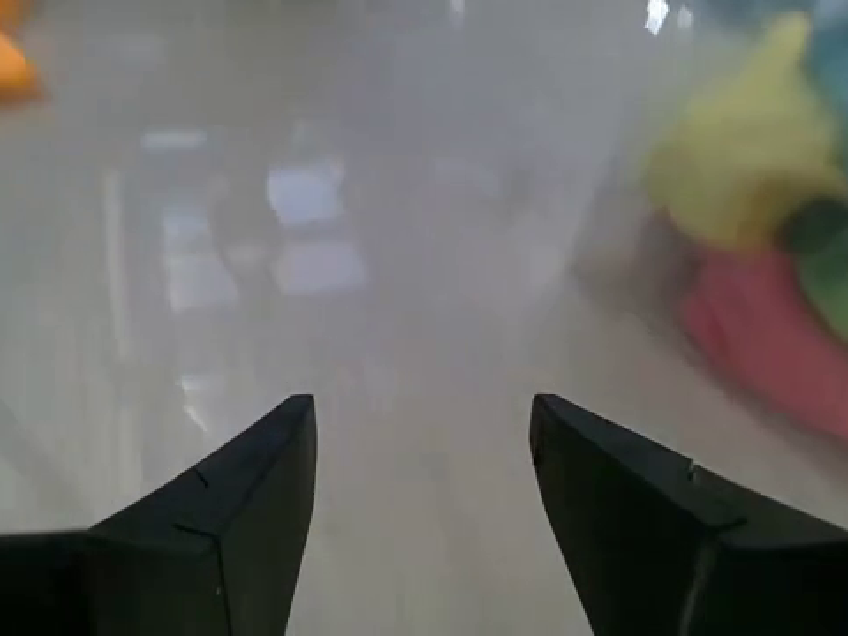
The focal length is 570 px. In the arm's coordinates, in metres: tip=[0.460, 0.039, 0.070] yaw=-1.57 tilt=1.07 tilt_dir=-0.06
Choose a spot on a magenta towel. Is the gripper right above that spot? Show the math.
Magenta towel: at (767, 345)
Where the gripper would land: (386, 550)
Offset right in the picture ≈ 0.143 m
Offset up in the picture ≈ 0.074 m
Picture right, in the arm's axes = (cos(yaw), sin(yaw)) = (cos(-1.57), sin(-1.57)) = (0.001, -1.000)
Picture up, in the arm's axes = (-sin(yaw), cos(yaw)) = (1.000, 0.001)
Move = offset right × picture right + offset up × picture up = 0.143 × (0.001, -1.000) + 0.074 × (1.000, 0.001) = (0.074, -0.143) m
Target = tip + move = (0.460, 0.039) + (0.074, -0.143) = (0.534, -0.104) m
Length of the move = √(0.074² + (-0.143)²) = 0.161 m
Lined up (within 0.02 m)? 0.161 ≥ 0.02, so no
